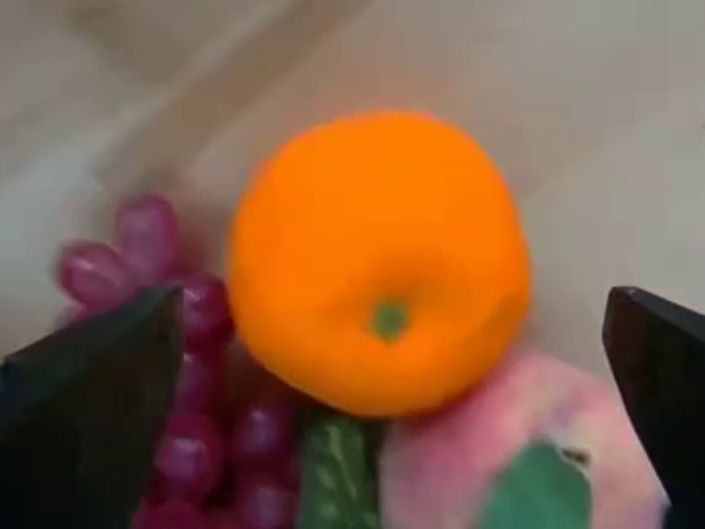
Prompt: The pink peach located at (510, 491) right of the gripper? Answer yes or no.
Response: Yes.

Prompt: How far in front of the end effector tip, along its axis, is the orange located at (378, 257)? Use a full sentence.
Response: The gripper's remaining advance to be level with the orange located at (378, 257) is 44 millimetres.

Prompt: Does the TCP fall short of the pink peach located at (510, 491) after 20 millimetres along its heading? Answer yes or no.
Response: Yes.

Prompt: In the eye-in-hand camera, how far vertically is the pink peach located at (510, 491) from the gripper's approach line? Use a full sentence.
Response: From the hand camera's perspective, the pink peach located at (510, 491) is offset from the gripper centerline by 69 millimetres down.

